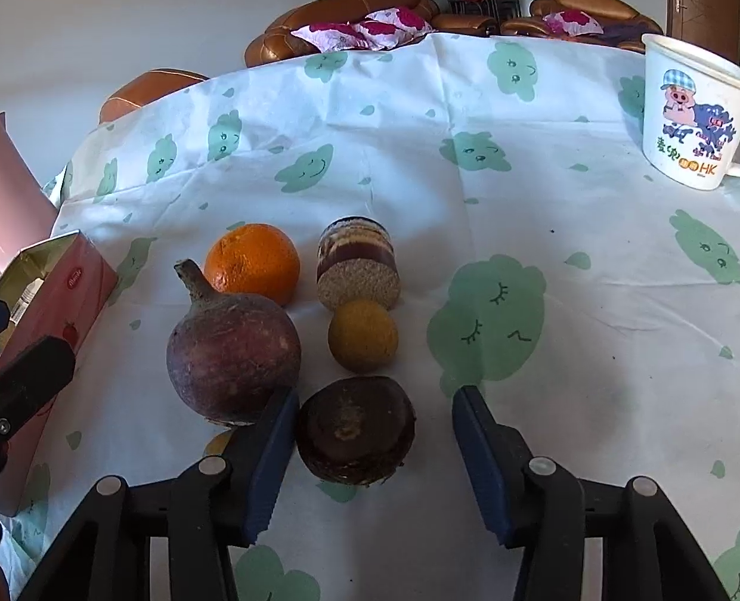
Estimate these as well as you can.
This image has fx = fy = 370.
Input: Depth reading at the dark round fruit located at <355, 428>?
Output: approximately 102 mm
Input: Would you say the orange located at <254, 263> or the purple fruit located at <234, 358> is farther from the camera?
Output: the orange
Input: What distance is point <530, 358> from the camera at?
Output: approximately 125 mm
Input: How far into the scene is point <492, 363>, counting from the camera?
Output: approximately 127 mm
